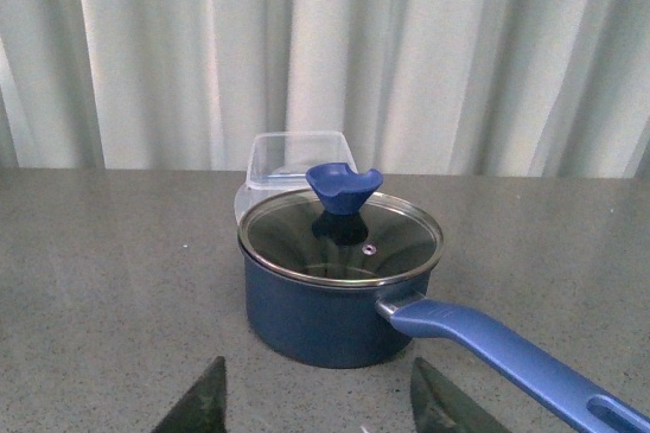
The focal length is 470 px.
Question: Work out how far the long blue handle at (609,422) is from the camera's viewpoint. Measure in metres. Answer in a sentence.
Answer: I'd say 0.209 meters.

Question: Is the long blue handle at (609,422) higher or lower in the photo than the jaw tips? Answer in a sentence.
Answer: In the photo, the long blue handle at (609,422) appears lower than the jaw tips.

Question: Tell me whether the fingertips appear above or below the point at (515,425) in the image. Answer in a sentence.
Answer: In the image, the fingertips are above the point at (515,425).

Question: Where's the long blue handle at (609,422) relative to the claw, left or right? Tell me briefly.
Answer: Hmm, right.

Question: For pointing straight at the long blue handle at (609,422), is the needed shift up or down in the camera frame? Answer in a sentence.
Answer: The answer is down.

